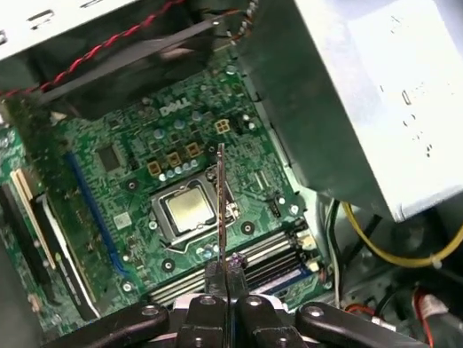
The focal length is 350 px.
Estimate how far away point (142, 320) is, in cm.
9.8
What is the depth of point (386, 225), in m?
0.317
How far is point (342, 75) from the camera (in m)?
0.165
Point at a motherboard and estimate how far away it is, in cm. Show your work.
Position in the image: (101, 205)
Opposite edges: (3, 238), (287, 171)
Apparent size = √((287 − 3)² + (238 − 171)²) = 292 px
Physical size ≈ 24.9 cm
Depth = focal length × physical size ÷ apparent size = 350 × 24.9 ÷ 292 = 29.8 cm
